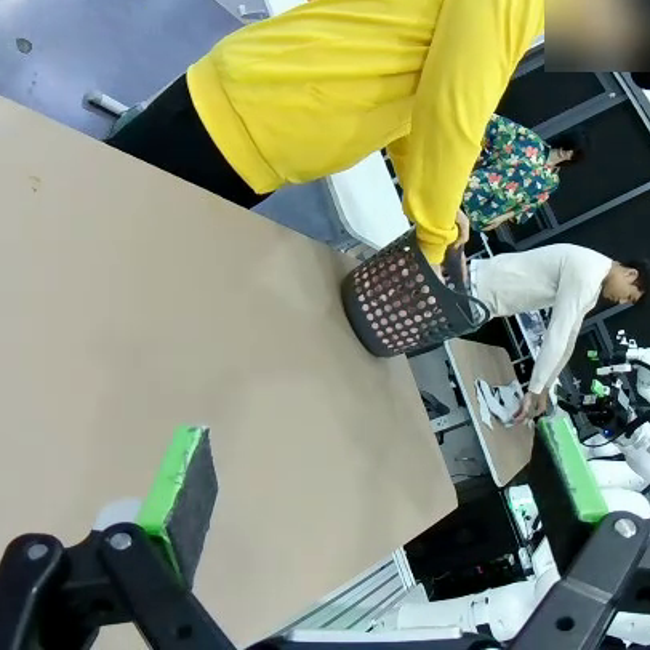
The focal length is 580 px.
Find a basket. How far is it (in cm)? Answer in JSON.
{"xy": [402, 301], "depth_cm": 105.6}
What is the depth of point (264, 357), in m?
0.788
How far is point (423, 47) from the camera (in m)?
0.874
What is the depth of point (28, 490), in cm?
37.9
